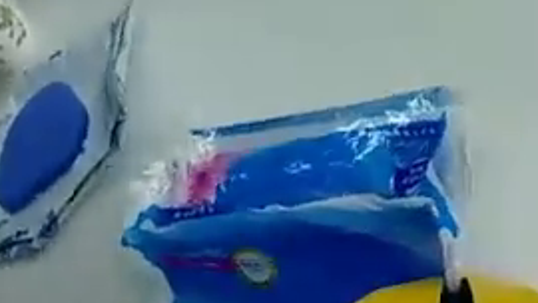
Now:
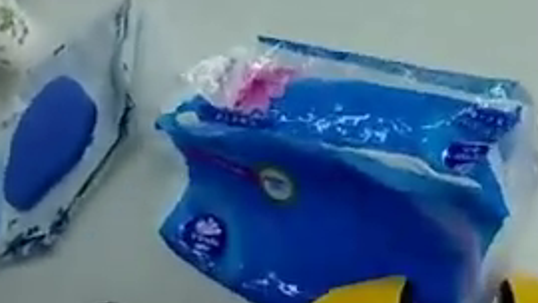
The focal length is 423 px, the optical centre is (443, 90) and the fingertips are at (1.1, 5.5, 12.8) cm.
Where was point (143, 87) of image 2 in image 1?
[136, 99]
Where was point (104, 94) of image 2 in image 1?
[97, 104]
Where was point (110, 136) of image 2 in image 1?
[101, 146]
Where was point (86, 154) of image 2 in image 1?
[77, 162]
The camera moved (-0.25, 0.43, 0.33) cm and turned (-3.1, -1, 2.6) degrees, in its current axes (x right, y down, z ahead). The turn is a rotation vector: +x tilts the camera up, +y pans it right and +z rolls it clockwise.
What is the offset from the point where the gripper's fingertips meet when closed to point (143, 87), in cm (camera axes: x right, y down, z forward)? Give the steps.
Same point in image 1: (136, 99)
Lens distortion: too large to triangulate
Depth ≈ 19.1 cm
Right of the camera ≈ -16.6 cm
Down from the camera ≈ -0.1 cm
From the fingertips = (right, down, depth) - fingertips = (-16.6, -0.1, 19.1) - (1.1, 5.5, 12.8) = (-17.7, -5.6, 6.3) cm
Would the fingertips close on that exact spot? no
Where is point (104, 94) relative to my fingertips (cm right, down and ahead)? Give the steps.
Same point in image 1: (97, 104)
Lens distortion: too large to triangulate
Depth ≈ 18.1 cm
Right of the camera ≈ -19.0 cm
Down from the camera ≈ 0.2 cm
From the fingertips = (right, down, depth) - fingertips = (-19.0, 0.2, 18.1) - (1.1, 5.5, 12.8) = (-20.1, -5.3, 5.3) cm
Would the fingertips close on that exact spot? no
